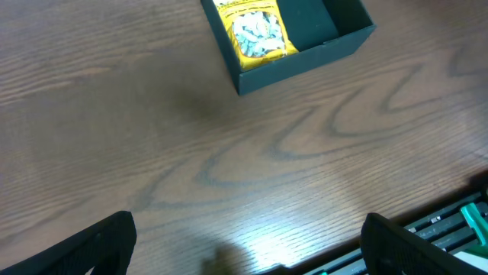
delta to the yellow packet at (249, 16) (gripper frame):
Right 1 cm, up 7 cm, forward 35 cm.
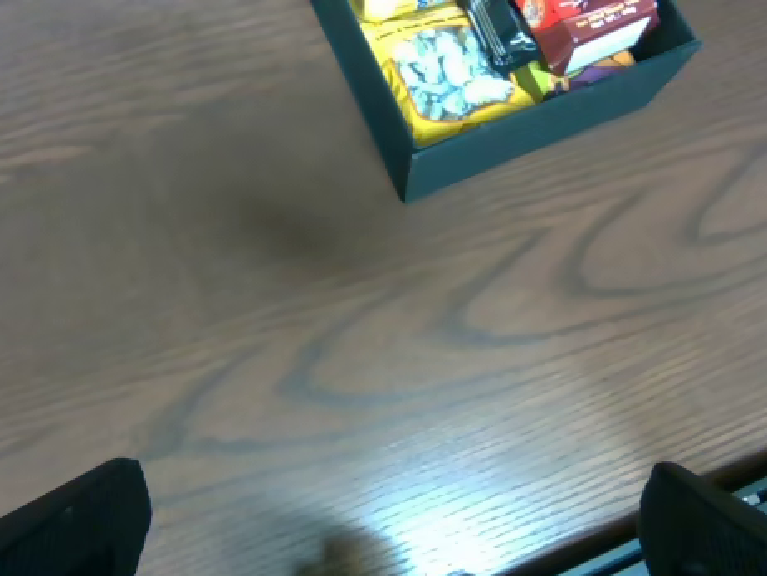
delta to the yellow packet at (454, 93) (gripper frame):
Right 4 cm, up 4 cm, forward 32 cm.
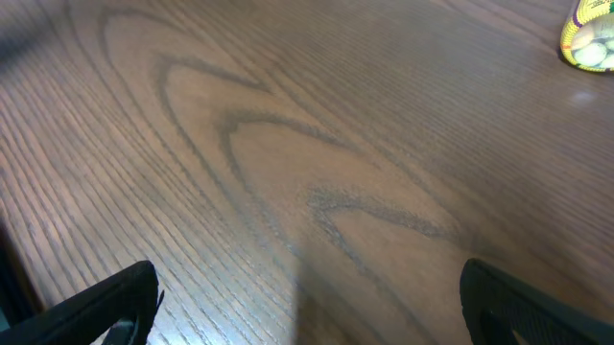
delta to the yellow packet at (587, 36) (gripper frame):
Right 20 cm, up 7 cm, forward 17 cm.
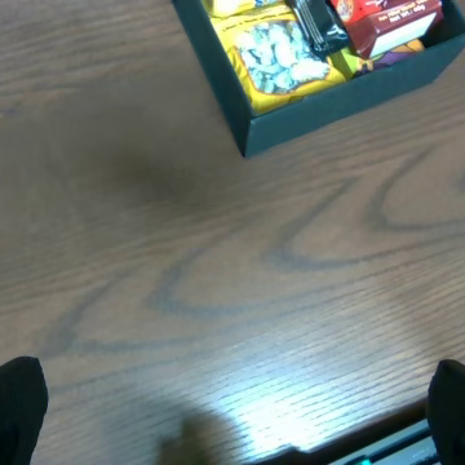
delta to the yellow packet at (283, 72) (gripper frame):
Right 4 cm, up 4 cm, forward 32 cm.
